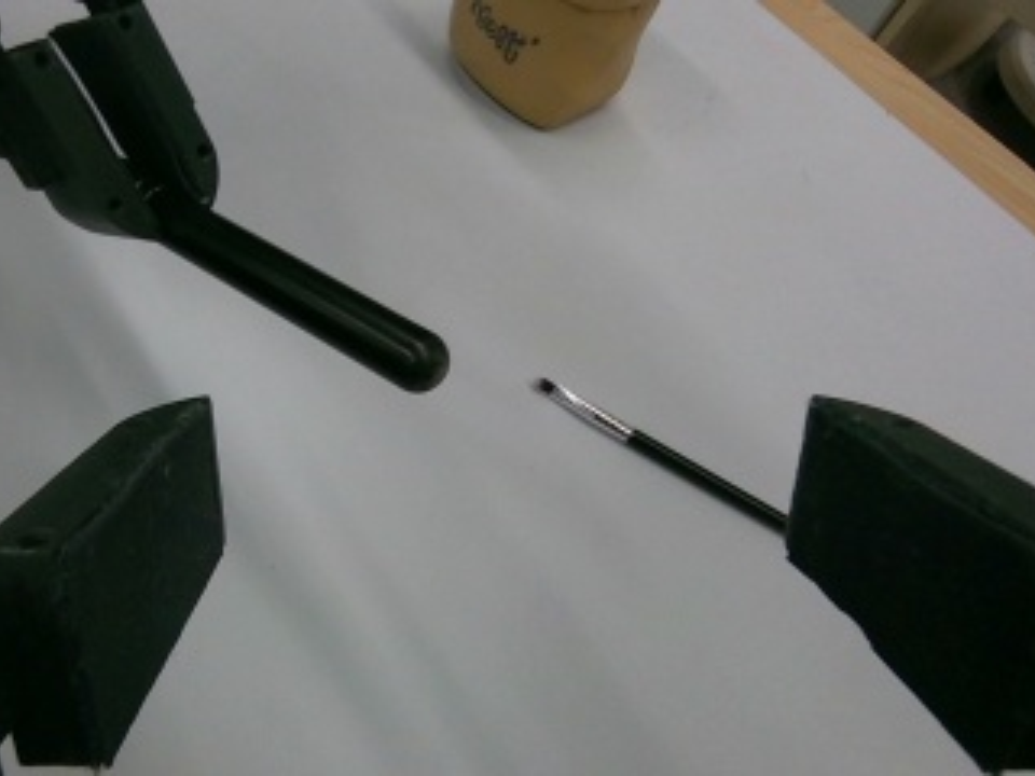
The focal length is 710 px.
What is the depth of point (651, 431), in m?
0.24
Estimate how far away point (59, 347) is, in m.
0.22
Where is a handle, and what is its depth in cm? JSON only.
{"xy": [383, 341], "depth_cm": 12.8}
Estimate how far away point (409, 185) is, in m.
0.28
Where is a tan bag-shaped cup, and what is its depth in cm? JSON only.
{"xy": [541, 50], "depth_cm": 28.3}
